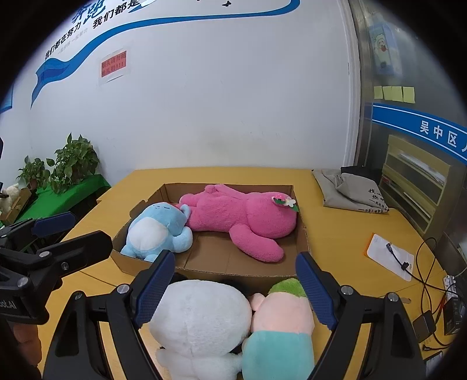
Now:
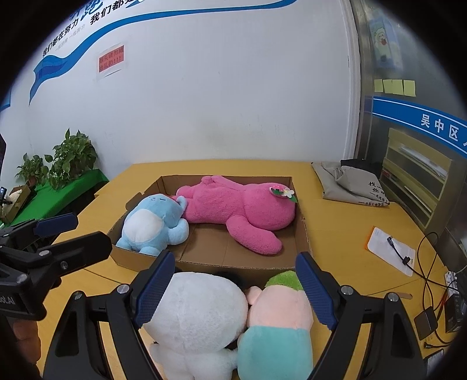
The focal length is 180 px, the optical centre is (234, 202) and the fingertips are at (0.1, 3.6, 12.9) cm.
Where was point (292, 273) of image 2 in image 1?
[294, 280]
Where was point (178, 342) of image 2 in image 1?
[186, 347]
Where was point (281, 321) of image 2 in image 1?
[284, 326]
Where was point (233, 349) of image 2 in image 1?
[238, 353]
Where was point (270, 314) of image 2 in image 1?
[273, 319]
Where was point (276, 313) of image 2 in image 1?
[279, 319]
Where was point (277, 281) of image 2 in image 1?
[279, 289]
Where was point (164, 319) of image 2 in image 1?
[172, 326]
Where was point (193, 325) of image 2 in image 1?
[200, 331]
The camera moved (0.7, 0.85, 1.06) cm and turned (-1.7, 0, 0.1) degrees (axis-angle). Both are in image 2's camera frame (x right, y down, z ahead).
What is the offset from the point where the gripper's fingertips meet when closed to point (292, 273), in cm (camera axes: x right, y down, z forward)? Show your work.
Same point in image 1: (294, 280)
Lens distortion: too large to triangulate
Estimated depth ~ 24.8 cm
Right of the camera ~ 8.8 cm
Down from the camera ~ 10.7 cm
Offset = (right, down, depth) - fingertips = (8.8, 10.7, 24.8) - (0.1, 3.6, 12.9) = (8.7, 7.1, 11.9) cm
Would closing now pinch that exact spot? no
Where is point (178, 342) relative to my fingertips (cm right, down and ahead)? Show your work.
Same point in image 1: (186, 347)
Lens distortion: too large to triangulate
Estimated depth ~ 15.9 cm
Right of the camera ~ -6.8 cm
Down from the camera ~ 16.8 cm
Offset = (right, down, depth) - fingertips = (-6.8, 16.8, 15.9) - (0.1, 3.6, 12.9) = (-6.9, 13.2, 3.0) cm
Would closing now pinch that exact spot? no
